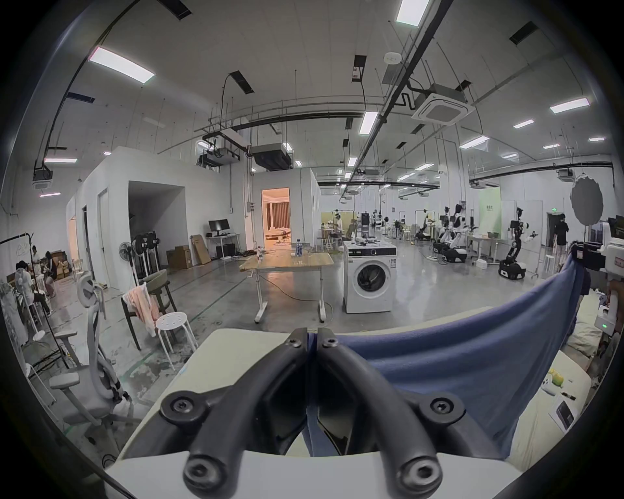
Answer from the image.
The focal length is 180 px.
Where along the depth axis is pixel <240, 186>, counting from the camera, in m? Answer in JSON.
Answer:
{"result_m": 6.10}
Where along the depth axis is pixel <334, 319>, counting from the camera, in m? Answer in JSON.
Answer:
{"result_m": 2.07}
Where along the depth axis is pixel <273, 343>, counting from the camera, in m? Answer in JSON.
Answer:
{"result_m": 0.87}
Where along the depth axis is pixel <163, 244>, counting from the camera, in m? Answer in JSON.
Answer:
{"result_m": 4.58}
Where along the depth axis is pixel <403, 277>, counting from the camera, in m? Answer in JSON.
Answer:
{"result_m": 3.38}
